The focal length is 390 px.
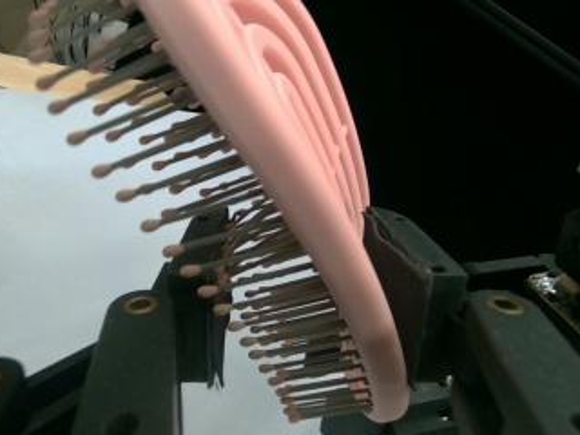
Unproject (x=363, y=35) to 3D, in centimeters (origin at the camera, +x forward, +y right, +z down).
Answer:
(107.6, 19.6, -49.0)

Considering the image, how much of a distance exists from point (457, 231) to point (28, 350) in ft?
3.380

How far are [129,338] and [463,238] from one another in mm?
1092

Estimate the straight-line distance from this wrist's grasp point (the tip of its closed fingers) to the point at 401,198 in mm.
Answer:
1027

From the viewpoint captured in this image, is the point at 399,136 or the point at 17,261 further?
the point at 399,136

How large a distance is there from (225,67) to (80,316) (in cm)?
21.5

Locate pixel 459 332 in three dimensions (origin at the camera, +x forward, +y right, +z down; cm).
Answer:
(7.4, 3.1, 2.1)

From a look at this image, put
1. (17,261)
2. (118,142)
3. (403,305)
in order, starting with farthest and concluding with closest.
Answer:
(118,142) > (17,261) > (403,305)

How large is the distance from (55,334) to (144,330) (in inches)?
6.94

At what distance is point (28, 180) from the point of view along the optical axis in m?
0.262

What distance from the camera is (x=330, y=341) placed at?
0.081m

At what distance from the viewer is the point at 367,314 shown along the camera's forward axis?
6.4 cm

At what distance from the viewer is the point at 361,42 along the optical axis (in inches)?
42.59

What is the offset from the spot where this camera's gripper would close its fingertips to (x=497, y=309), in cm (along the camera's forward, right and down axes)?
(-4.3, 3.6, 0.8)

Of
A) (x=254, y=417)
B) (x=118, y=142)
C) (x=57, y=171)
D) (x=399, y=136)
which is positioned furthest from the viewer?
(x=399, y=136)

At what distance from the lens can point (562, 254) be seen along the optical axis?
0.164m

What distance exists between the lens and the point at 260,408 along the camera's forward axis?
24.9cm

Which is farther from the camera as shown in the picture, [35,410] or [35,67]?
[35,67]

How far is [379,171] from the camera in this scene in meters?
1.108

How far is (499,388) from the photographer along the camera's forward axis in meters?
0.059

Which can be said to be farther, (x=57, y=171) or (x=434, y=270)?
(x=57, y=171)

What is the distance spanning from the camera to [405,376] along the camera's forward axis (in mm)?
76

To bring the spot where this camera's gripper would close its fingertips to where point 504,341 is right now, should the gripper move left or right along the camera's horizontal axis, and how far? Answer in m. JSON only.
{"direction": "right", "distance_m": 0.033}

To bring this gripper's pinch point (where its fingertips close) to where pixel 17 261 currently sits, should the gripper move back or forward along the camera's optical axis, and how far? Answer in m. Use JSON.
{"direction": "forward", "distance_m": 0.100}

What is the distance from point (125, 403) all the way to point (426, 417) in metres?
0.116

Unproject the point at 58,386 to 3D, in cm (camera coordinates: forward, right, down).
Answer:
(6.2, -3.8, 2.8)

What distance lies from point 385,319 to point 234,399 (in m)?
0.206
